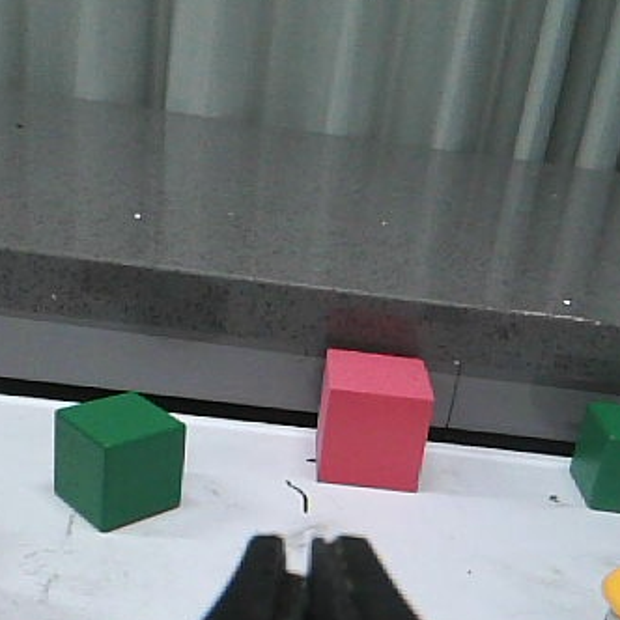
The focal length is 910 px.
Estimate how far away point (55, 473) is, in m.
0.47
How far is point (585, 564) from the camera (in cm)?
48.5
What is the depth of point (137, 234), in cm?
60.7
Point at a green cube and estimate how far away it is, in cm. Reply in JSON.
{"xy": [120, 449], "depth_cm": 44.0}
